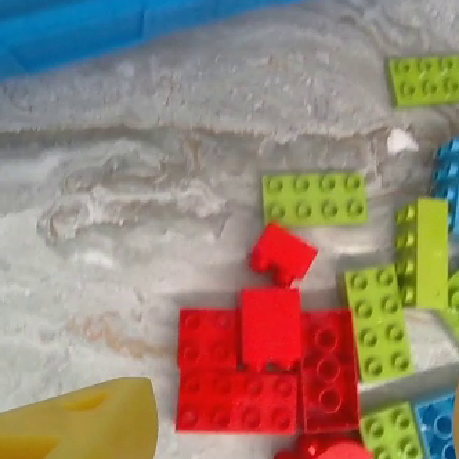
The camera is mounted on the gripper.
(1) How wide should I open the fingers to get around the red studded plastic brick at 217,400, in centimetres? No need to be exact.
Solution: 3 centimetres
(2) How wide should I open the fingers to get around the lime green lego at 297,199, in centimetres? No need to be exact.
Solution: 3 centimetres
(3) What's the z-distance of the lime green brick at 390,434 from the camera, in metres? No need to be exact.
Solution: 0.30 metres
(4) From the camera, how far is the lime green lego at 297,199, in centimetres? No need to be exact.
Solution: 33 centimetres
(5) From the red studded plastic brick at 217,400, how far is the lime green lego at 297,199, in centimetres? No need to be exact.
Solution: 12 centimetres
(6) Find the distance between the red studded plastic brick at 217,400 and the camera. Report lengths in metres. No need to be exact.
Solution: 0.28 metres
